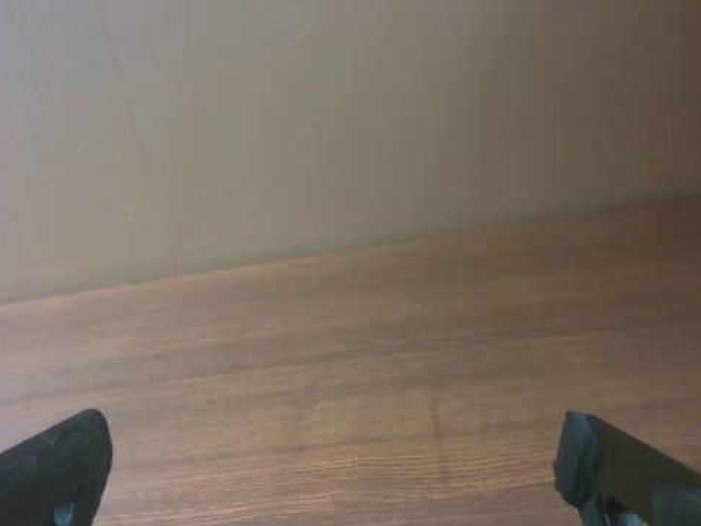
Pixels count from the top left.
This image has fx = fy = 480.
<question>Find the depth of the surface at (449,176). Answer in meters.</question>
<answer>0.604</answer>
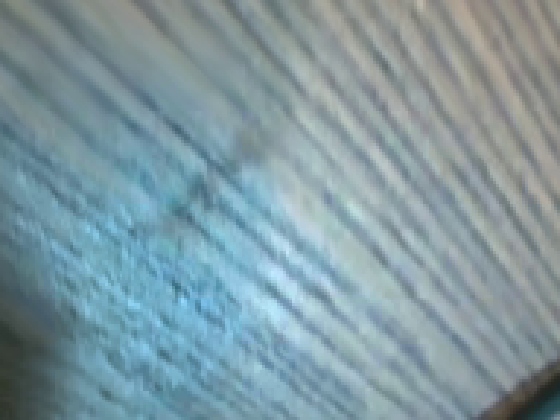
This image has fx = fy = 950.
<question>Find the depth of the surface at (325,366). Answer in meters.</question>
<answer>0.124</answer>
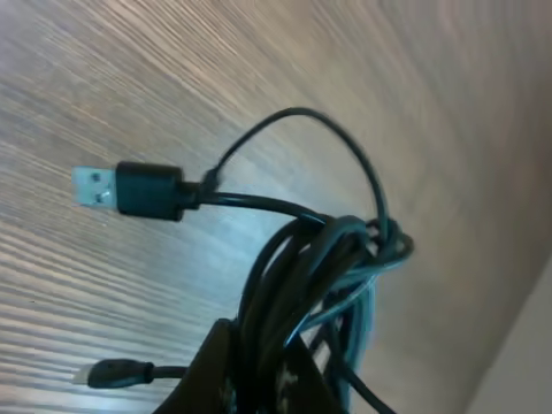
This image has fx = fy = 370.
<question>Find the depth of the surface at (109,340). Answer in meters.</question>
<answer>0.253</answer>
